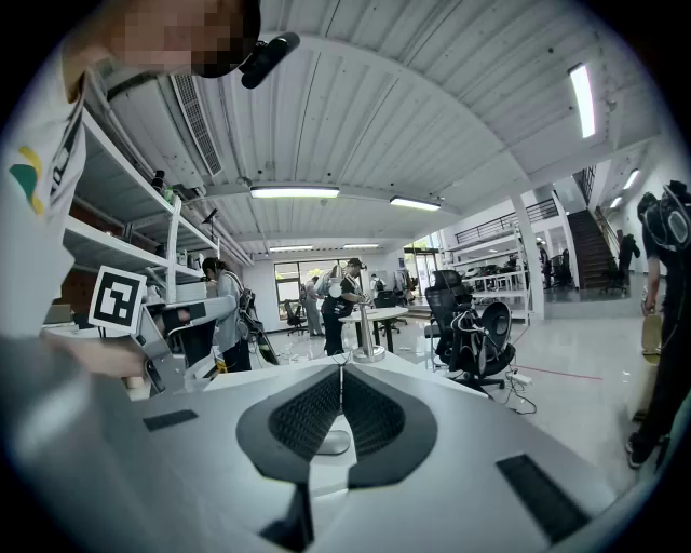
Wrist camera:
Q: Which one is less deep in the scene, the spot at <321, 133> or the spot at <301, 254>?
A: The spot at <321, 133>
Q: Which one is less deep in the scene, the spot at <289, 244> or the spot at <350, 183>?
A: The spot at <350, 183>
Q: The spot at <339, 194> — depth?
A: ~2.66 m
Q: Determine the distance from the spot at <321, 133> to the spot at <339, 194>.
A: ~1.15 m
